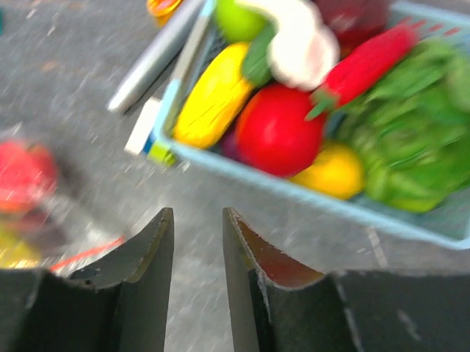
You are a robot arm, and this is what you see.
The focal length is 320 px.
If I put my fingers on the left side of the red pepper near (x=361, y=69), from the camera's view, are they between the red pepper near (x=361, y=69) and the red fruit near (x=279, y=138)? Yes
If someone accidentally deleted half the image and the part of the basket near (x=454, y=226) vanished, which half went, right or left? Right
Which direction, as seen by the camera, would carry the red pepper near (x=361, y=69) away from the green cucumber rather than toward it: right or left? Right
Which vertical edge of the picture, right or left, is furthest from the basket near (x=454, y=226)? Left
